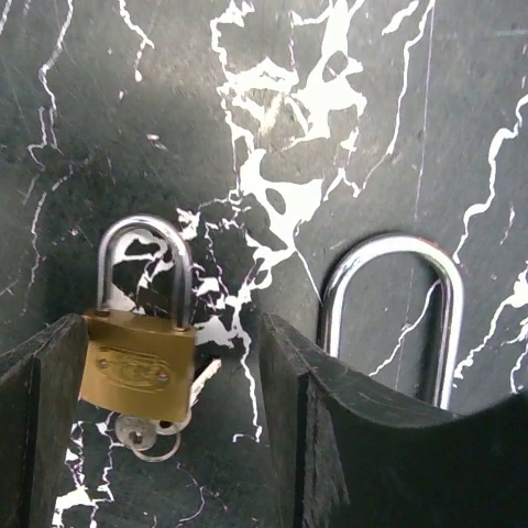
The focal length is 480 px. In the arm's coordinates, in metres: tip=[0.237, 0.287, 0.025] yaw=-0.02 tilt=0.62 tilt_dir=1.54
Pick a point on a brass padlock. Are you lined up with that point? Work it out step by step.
Brass padlock: pixel (141, 345)
Spot straight below the gripper: (170, 325)
Offset right in the image ≈ -0.009 m
Offset up in the image ≈ -0.004 m
Image right, in the arm's axes = (cos(yaw), sin(yaw)) = (cos(-0.02), sin(-0.02)) = (1.000, -0.020)
Image up, in the arm's axes = (-sin(yaw), cos(yaw)) = (0.020, 1.000)
Move = offset right * image right + offset up * image up = -0.009 * (1.000, -0.020) + (-0.004) * (0.020, 1.000) = (-0.009, -0.004) m
Target = tip + move = (0.237, 0.287) + (-0.009, -0.004) = (0.228, 0.283) m
Length of the move = sqrt((-0.009)^2 + (-0.004)^2) = 0.010 m
Lined up (within 0.02 m)? 0.010 < 0.02, so yes
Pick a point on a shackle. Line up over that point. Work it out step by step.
Shackle: pixel (387, 244)
Spot straight below the gripper: (170, 325)
Offset right in the image ≈ 0.070 m
Offset up in the image ≈ 0.023 m
Image right, in the arm's axes = (cos(yaw), sin(yaw)) = (cos(-0.02), sin(-0.02)) = (1.000, -0.020)
Image up, in the arm's axes = (-sin(yaw), cos(yaw)) = (0.020, 1.000)
Move = offset right * image right + offset up * image up = 0.070 * (1.000, -0.020) + 0.023 * (0.020, 1.000) = (0.070, 0.022) m
Target = tip + move = (0.237, 0.287) + (0.070, 0.022) = (0.307, 0.309) m
Length of the move = sqrt(0.070^2 + 0.022^2) = 0.073 m
Lined up already (within 0.02 m)? 0.073 >= 0.02, so no
